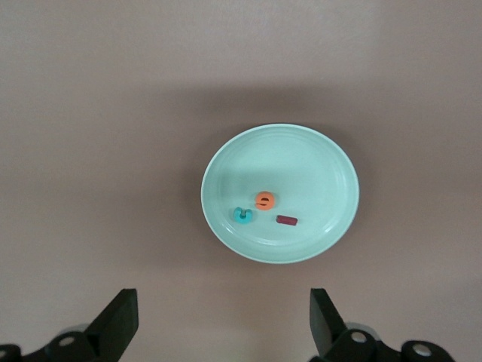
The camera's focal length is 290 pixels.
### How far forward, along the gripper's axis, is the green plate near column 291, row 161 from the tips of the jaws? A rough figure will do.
~21 centimetres

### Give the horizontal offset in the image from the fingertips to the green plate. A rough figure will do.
Right 7 centimetres

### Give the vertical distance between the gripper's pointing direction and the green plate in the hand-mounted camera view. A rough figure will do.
Up 7 centimetres

